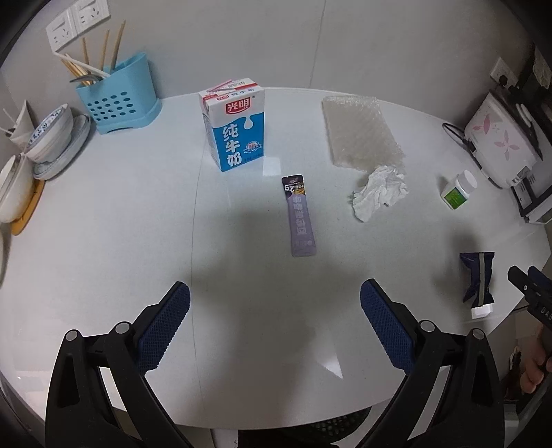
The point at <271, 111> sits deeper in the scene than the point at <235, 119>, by 0.128 meters.
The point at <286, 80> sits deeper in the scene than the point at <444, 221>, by 0.093 meters.
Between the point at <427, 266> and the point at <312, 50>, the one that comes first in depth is the point at <427, 266>.
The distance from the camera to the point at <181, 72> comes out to 0.308 meters.
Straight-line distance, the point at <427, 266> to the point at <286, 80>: 0.423 meters.
